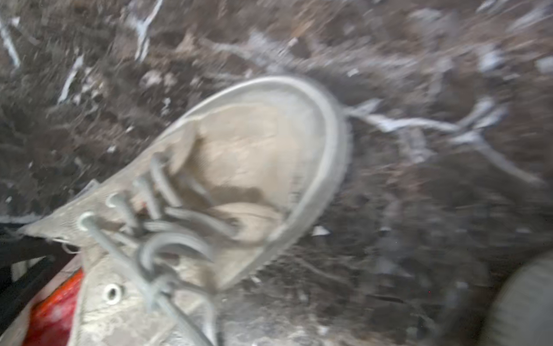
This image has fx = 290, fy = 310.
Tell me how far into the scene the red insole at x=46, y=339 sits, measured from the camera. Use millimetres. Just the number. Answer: 125
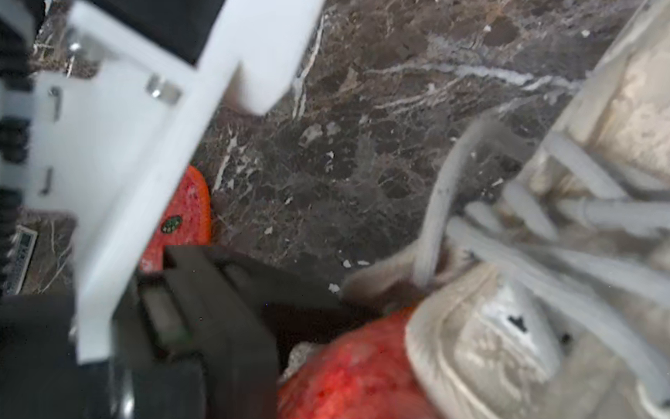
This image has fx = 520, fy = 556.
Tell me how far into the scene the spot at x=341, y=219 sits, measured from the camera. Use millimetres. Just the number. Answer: 275
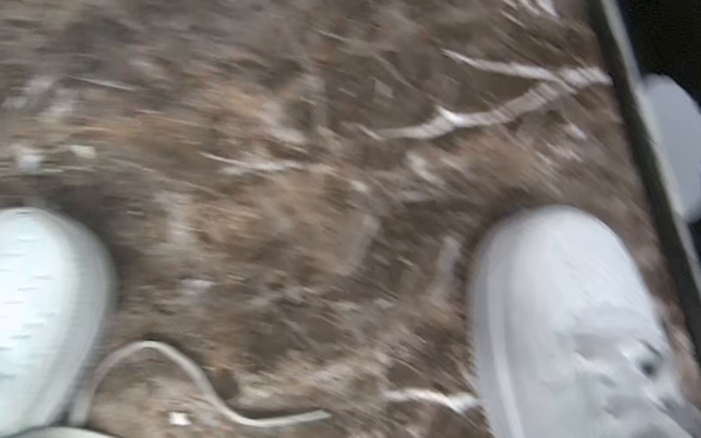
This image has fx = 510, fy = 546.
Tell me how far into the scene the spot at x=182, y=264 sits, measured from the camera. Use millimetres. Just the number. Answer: 278
